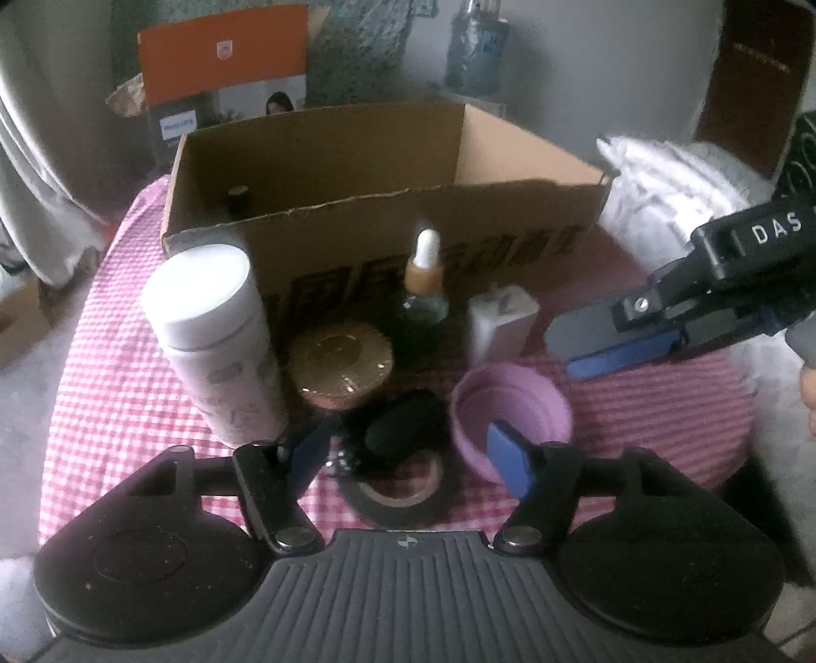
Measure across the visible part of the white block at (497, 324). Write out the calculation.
Actual size ≈ 4.3 cm
Edges: (467, 330), (535, 318)
Apparent size = sqrt((535 - 467)^2 + (330 - 318)^2) = 69 px
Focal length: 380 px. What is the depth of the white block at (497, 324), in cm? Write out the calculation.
Depth = focal length * actual size / apparent size = 380 * 4.3 / 69 = 23.7 cm
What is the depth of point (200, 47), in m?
0.60
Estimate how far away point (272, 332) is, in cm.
20.9
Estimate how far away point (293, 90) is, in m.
0.81
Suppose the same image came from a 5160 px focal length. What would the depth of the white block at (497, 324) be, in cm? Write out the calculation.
Depth = focal length * actual size / apparent size = 5160 * 4.3 / 69 = 321.6 cm
